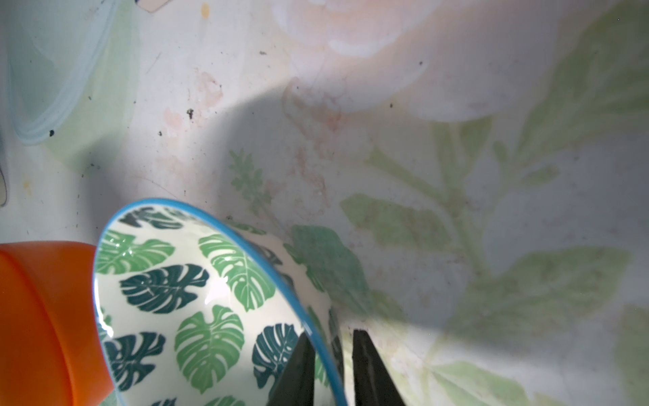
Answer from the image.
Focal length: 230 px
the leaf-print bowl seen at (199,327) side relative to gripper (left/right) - Left
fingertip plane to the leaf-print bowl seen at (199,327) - 1.0 inches
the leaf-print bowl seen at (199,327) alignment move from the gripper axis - Left by 2.9 inches; down by 1.0 inches
